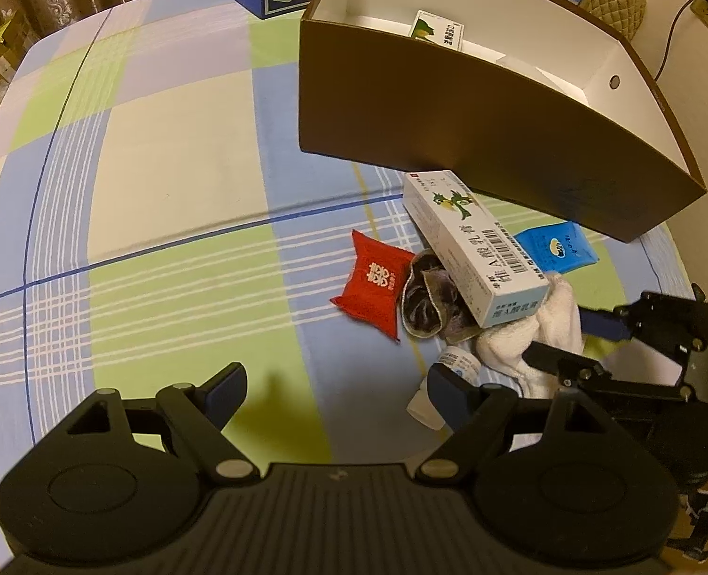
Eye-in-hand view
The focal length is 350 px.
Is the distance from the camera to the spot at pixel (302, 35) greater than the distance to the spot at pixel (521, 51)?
no

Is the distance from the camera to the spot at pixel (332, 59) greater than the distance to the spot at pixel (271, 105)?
no

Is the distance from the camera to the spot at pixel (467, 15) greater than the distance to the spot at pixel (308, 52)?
yes

